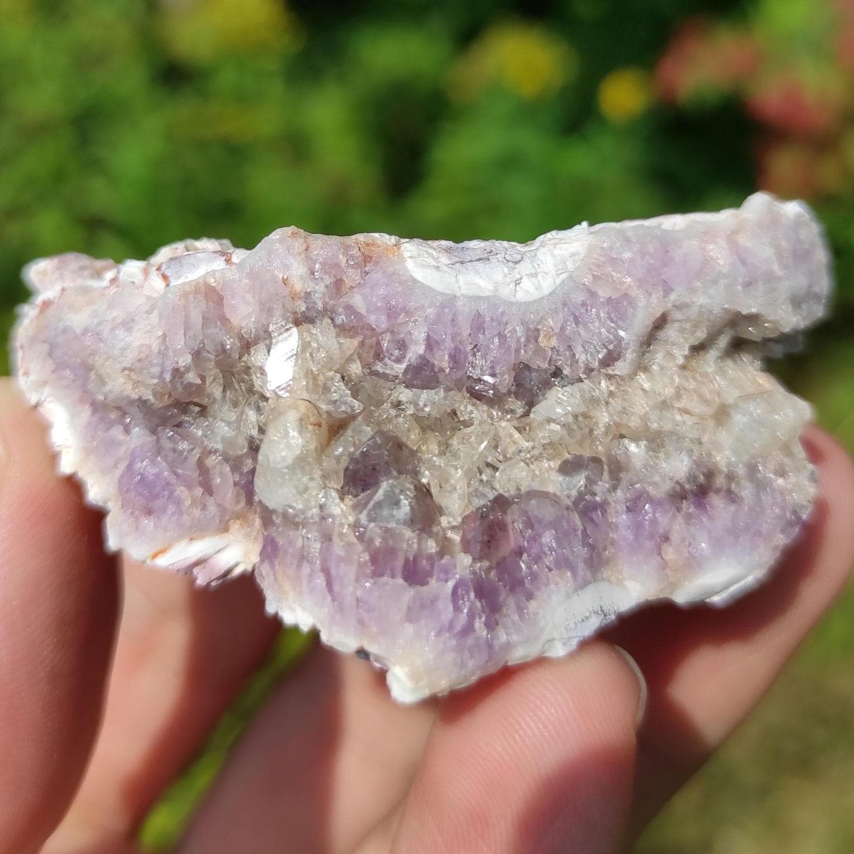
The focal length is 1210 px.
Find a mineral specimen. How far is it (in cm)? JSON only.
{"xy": [441, 421], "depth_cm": 9.9}
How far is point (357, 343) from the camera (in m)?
0.096
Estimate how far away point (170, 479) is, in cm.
9.8
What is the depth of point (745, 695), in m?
0.126
